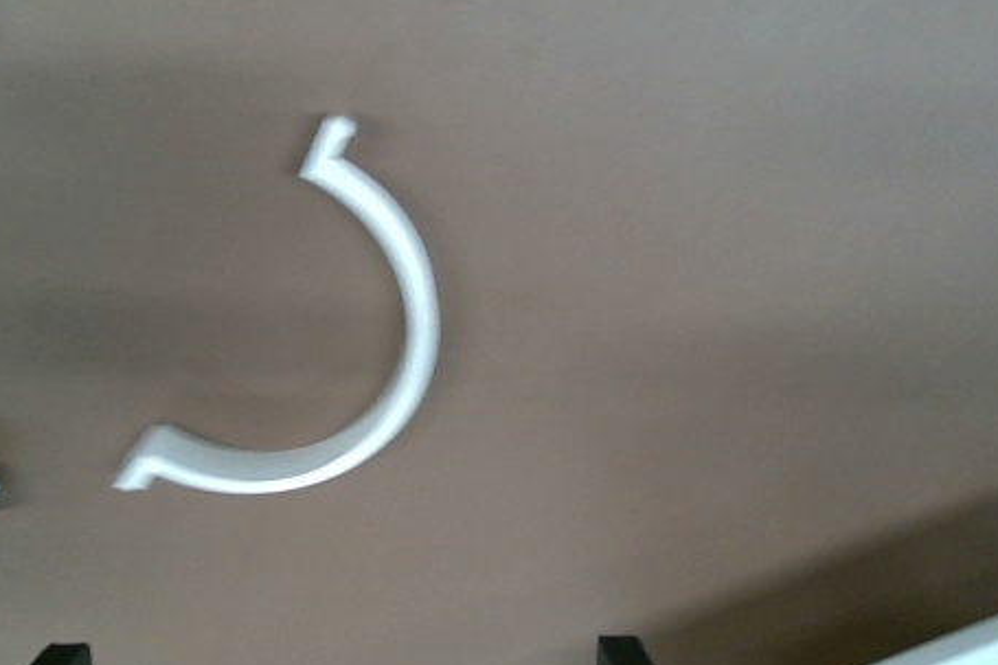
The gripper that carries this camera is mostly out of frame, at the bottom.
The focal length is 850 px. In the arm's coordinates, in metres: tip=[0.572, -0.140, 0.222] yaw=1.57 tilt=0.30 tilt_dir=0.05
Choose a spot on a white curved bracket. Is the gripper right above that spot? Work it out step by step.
White curved bracket: pixel (174, 457)
Where the gripper would land: (369, 282)
Gap right in the image ≈ -0.093 m
Gap up in the image ≈ -0.077 m
Image right, in the arm's axes = (cos(yaw), sin(yaw)) = (cos(1.57), sin(1.57)) = (0.001, 1.000)
Image up, in the arm's axes = (-sin(yaw), cos(yaw)) = (-1.000, 0.001)
Move = gap right × image right + gap up × image up = -0.093 × (0.001, 1.000) + (-0.077) × (-1.000, 0.001) = (0.077, -0.093) m
Target = tip + move = (0.572, -0.140) + (0.077, -0.093) = (0.649, -0.233) m
Distance to move = √(0.077² + (-0.093)²) = 0.121 m
Lined up (within 0.02 m)? 0.121 ≥ 0.02, so no
